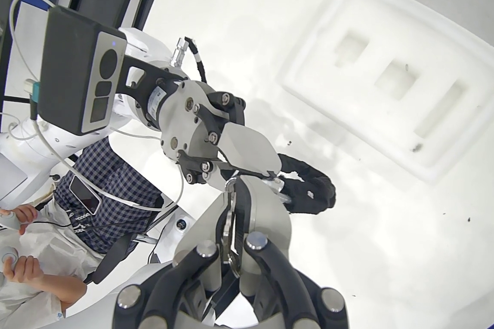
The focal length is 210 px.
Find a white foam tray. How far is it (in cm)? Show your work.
Location: (398, 88)
Edge pixels: (359, 137), (440, 15)
Apparent size = √((440 − 359)² + (137 − 15)²) = 146 px
Physical size ≈ 21.8 cm
Distance from the camera = focal length × physical size ÷ apparent size = 210 × 21.8 ÷ 146 = 31.4 cm
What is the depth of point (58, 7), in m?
0.097
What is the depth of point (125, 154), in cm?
60.0
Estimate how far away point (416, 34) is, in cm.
28.7
